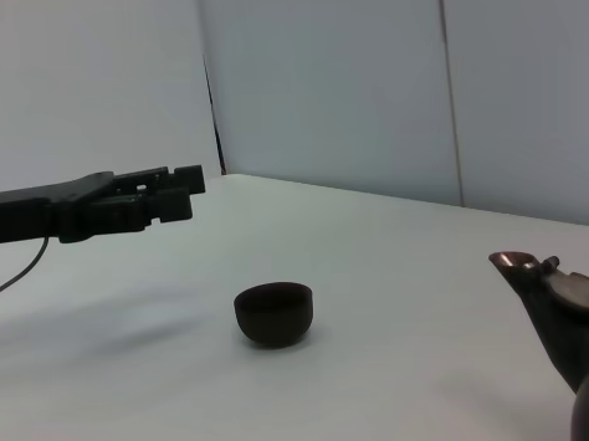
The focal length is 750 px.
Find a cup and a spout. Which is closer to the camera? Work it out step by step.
Cup: pixel (272, 311), depth ≈ 47.6 cm
Spout: pixel (529, 268), depth ≈ 30.4 cm
Depths: 30.4 < 47.6
Closer: spout
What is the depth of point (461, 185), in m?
0.725
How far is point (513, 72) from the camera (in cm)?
64.2
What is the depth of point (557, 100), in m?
0.619
